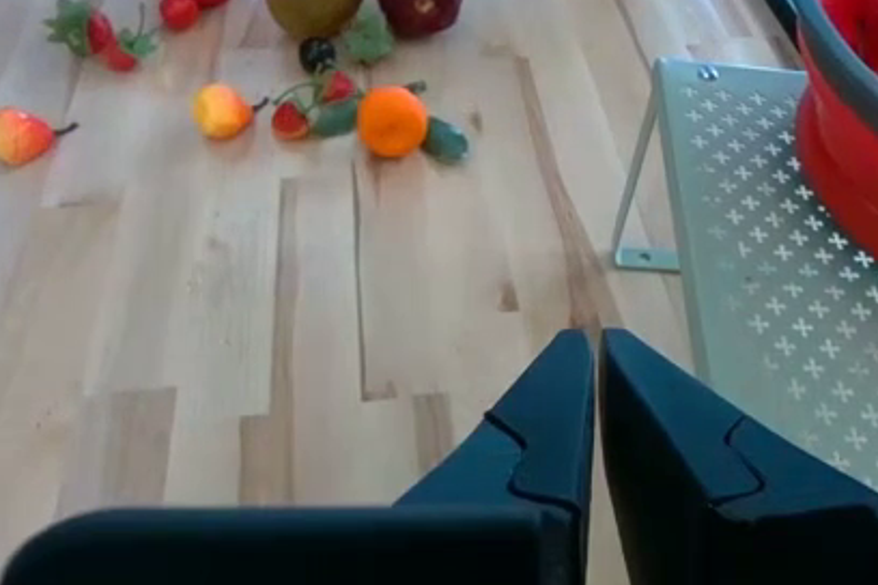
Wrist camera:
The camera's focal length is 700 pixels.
width across the orange fruit seen at 390,115 (cm):
4.2
the orange fruit seen at 390,115 depth from viewpoint (cm):
42.5
